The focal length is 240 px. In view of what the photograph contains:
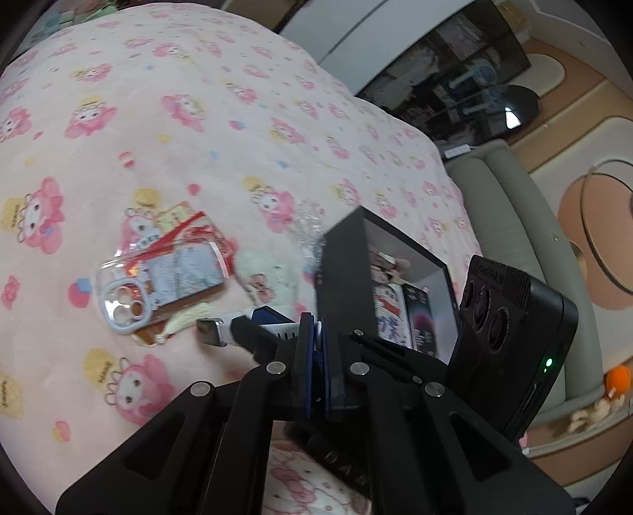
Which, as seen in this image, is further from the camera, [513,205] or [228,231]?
[513,205]

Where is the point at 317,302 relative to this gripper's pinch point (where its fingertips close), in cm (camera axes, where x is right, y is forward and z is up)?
(0.4, 22.0, -3.0)

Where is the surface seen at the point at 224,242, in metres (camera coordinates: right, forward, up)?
(-0.113, 0.289, 0.019)

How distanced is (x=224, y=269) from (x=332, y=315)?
0.152 m

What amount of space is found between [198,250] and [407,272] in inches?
16.78

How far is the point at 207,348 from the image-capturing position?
0.225 meters

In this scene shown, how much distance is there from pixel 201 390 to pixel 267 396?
22mm

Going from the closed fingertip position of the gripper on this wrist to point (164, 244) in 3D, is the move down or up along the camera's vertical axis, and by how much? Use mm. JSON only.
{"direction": "up", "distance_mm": 50}

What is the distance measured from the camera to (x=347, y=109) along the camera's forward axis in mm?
765

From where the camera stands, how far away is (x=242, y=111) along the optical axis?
0.414m

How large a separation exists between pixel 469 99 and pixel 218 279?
90.14 inches

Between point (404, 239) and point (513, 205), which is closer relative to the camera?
point (404, 239)

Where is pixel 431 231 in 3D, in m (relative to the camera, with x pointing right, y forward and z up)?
(0.397, 0.764, 0.092)

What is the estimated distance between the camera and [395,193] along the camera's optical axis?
0.711 m

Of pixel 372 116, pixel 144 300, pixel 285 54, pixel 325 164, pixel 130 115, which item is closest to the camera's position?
pixel 144 300

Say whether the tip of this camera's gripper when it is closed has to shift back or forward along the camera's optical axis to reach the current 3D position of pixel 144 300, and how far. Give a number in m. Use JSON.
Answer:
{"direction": "forward", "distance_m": 0.066}

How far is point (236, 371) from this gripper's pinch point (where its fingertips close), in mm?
158

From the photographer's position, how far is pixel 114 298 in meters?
0.176

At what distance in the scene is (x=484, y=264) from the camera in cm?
9.7

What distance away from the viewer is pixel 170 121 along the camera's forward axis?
0.267 metres

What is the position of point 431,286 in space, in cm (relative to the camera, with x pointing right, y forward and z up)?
(27.2, 52.2, -6.7)

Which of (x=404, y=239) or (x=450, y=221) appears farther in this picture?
(x=450, y=221)

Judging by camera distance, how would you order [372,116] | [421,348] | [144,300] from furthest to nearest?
[372,116], [421,348], [144,300]

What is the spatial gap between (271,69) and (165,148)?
21.69 inches

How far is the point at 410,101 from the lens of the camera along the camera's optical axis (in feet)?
5.221

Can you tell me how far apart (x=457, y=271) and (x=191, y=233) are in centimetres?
76.8

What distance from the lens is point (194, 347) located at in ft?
0.711
